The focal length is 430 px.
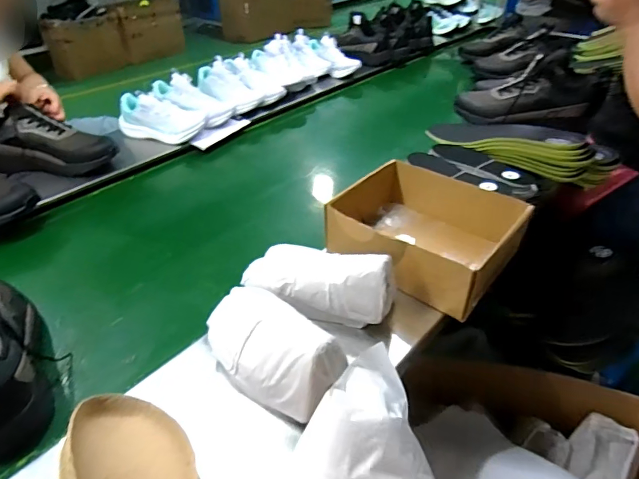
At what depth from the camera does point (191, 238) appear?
837mm

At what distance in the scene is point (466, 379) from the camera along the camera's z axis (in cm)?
90.0

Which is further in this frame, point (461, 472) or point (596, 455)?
point (596, 455)

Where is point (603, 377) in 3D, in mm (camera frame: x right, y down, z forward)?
(553, 269, 874)

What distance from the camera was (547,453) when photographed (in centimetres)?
86.8

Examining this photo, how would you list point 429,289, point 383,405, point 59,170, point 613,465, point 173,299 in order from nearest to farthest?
point 383,405
point 429,289
point 173,299
point 613,465
point 59,170

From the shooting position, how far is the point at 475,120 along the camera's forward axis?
1.136 meters

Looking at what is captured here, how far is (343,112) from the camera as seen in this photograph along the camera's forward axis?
1.431 m

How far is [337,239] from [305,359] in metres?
0.270

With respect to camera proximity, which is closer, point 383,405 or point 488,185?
point 383,405

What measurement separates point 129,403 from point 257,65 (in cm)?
109.9

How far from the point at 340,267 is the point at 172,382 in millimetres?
274

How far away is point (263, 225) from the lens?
0.910 metres

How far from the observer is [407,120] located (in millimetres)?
1445

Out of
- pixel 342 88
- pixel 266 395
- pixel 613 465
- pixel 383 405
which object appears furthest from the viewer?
pixel 342 88

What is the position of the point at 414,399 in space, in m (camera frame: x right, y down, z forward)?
(0.184, 0.311, 0.860)

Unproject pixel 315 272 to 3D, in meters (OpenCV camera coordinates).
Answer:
(-0.006, 0.046, 0.623)

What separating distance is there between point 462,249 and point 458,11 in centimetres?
156.1

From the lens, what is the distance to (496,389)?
35.24 inches

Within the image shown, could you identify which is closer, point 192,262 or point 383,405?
point 383,405

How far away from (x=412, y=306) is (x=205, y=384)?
1.051 feet

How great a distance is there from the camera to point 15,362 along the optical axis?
1.669 feet

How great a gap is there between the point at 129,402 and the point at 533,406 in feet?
2.485
